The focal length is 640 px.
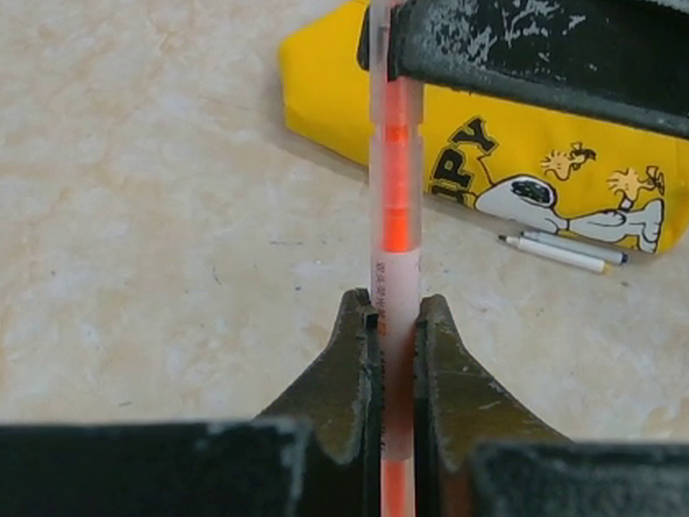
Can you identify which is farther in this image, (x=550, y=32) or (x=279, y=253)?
(x=279, y=253)

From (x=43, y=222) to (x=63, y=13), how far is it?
23.2 cm

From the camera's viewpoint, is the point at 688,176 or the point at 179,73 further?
the point at 179,73

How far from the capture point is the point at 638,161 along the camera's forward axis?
446 mm

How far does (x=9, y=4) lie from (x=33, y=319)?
329mm

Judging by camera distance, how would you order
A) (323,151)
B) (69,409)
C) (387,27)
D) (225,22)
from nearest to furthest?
(387,27), (69,409), (323,151), (225,22)

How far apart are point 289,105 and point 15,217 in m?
0.213

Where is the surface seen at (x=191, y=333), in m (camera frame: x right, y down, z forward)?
(-0.100, 0.049, 0.436)

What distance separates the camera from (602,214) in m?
0.453

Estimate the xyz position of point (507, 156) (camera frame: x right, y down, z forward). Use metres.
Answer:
(0.122, -0.076, 0.468)

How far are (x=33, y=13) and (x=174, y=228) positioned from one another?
275 mm

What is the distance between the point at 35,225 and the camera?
0.472 meters

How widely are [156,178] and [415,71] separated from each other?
1.402 ft

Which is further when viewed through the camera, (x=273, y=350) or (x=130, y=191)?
(x=130, y=191)

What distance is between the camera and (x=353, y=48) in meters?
0.529

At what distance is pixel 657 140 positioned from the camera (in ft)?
1.490

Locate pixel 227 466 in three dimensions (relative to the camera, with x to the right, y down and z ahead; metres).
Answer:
(-0.006, 0.011, 0.034)

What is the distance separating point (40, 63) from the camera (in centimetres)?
55.6

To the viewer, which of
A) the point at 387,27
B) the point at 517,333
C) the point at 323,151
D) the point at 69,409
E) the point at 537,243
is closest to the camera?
the point at 387,27

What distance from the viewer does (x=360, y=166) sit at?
20.49 inches

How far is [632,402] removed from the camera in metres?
0.427

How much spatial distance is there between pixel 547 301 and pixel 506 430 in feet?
1.345

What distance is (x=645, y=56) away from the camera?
119 millimetres
